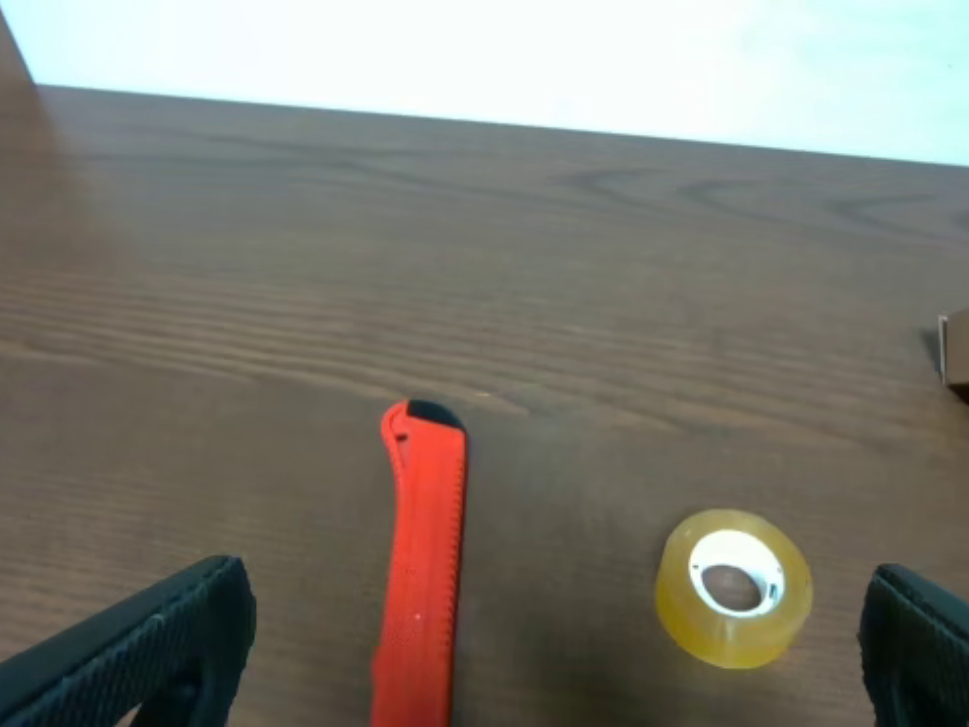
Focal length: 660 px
Pushing the yellow tape roll in a straight line until it touches the red box cutter: which way does the yellow tape roll travel in the camera's view, right or left? Answer: left
From the camera's view, can you rule out the red box cutter being to the right of the yellow tape roll? Answer: yes
Treating the picture as a map oriented with south at the top, which is further south: the yellow tape roll or the red box cutter? Answer: the red box cutter
In top-left-origin pixel coordinates, is the y of the red box cutter minus the y of the yellow tape roll positive or negative? Answer: negative
